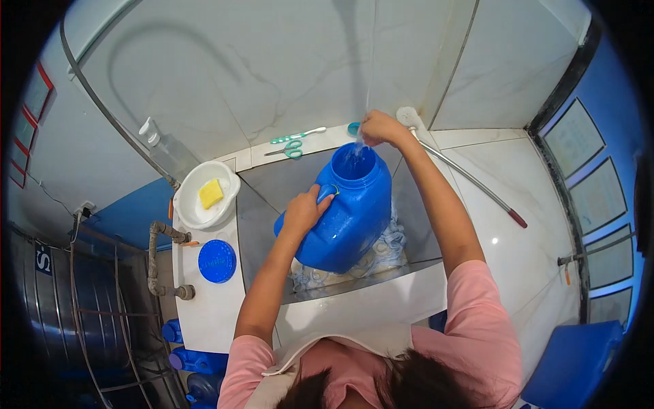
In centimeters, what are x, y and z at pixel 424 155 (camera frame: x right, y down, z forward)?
(14.7, -7.7, 30.3)

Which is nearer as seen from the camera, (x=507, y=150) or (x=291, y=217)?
(x=291, y=217)

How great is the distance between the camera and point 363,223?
0.532 meters

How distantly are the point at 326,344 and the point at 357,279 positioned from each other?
1.900ft

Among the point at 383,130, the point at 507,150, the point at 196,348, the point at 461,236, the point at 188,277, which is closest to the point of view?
the point at 461,236

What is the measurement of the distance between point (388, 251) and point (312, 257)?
510 millimetres

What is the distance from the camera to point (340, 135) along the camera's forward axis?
634 mm

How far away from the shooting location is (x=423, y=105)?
584 mm

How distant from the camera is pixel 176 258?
0.508 metres

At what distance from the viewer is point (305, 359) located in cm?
24.4

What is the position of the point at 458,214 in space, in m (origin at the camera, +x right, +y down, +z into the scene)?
(0.198, 0.016, 0.283)

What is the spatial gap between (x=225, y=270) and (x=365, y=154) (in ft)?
1.492

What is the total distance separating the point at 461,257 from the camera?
0.861ft

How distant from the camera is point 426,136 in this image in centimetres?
62.0

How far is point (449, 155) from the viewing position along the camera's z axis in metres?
0.596

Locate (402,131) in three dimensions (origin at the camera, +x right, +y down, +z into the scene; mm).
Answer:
(119, -120, 319)

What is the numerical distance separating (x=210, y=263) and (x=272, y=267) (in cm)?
25.3

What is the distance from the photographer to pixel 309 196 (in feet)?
1.428

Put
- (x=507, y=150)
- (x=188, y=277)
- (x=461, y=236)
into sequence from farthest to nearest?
(x=507, y=150) → (x=188, y=277) → (x=461, y=236)

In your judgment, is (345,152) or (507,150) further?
(507,150)

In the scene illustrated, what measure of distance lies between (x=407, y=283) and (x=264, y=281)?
0.337m

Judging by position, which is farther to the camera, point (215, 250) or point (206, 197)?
point (206, 197)

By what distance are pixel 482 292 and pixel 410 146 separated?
24.0 centimetres
